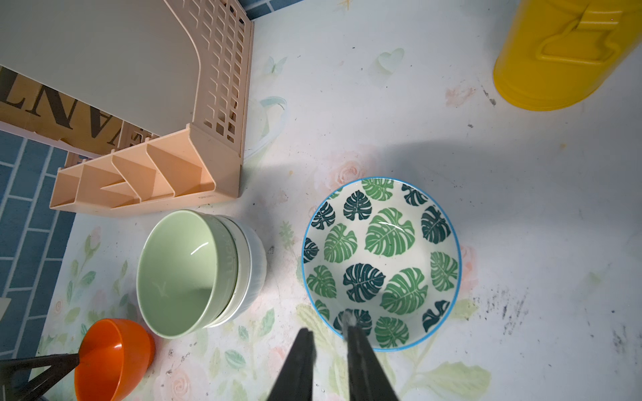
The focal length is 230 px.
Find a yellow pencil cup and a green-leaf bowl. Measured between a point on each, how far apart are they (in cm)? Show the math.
Yellow pencil cup: at (563, 52), depth ≈ 17.4 cm
Green-leaf bowl: at (381, 260), depth ≈ 22.3 cm
Gap across the image ≈ 20.5 cm
Depth gap = 22.3 - 17.4 = 4.9 cm
Total distance = √(gap across the image² + depth gap²) = √(20.5² + 4.9²) = 21.1 cm
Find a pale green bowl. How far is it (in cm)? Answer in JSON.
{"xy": [177, 270], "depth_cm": 26.6}
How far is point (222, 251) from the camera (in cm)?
21.5
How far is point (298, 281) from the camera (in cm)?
28.8
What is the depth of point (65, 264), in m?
0.509
